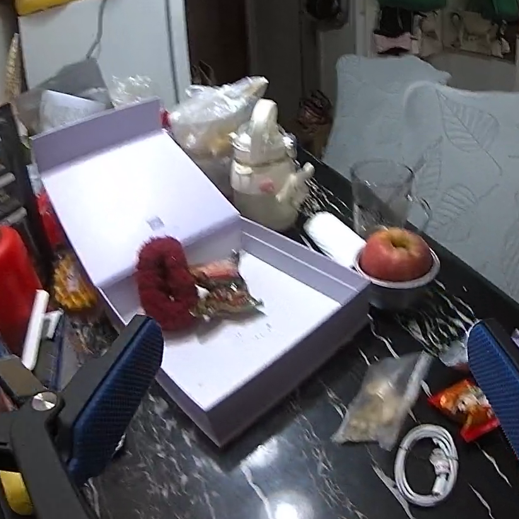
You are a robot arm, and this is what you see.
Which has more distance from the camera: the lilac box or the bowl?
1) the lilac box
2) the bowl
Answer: 1
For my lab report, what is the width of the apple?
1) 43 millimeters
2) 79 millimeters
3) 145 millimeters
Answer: 2
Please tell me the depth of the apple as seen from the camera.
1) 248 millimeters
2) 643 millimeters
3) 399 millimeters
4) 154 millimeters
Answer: 3
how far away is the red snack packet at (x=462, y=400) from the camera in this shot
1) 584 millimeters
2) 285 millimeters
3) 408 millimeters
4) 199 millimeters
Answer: 2
